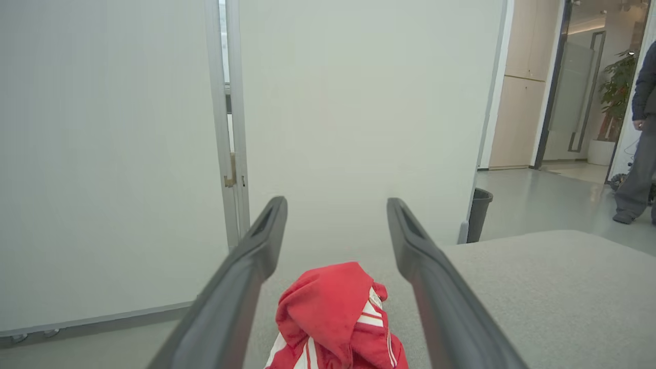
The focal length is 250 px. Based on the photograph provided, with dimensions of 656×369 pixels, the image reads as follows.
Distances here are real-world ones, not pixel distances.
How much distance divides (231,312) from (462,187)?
3.984ft

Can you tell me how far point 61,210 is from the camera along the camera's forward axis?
26.22 inches

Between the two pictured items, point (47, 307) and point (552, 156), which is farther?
point (552, 156)

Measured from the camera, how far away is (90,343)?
27.85 inches

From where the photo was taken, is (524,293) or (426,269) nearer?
(426,269)

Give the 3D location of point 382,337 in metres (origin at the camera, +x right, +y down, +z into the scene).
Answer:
(0.061, 0.169, 0.275)

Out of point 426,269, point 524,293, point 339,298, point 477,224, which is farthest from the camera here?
point 477,224

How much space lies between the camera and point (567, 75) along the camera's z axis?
119.96 inches

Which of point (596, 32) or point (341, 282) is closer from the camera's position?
point (341, 282)

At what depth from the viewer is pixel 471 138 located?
1041mm

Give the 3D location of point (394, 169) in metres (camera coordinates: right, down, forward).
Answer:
(0.259, -0.059, 0.963)

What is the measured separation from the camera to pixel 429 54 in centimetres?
86.9

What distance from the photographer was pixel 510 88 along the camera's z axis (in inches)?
117.33

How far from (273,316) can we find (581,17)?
4.64 m

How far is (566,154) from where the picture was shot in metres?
3.44

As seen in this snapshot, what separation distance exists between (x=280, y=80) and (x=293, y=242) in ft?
1.82

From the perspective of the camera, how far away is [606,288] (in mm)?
472

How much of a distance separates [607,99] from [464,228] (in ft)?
13.57

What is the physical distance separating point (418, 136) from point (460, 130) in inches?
8.04

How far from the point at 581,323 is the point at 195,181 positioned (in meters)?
0.93

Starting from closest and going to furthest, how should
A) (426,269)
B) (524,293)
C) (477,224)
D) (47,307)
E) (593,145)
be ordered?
(426,269), (524,293), (47,307), (477,224), (593,145)

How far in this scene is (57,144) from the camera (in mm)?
620

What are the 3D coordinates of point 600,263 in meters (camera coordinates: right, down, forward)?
(0.640, 0.184, 0.556)
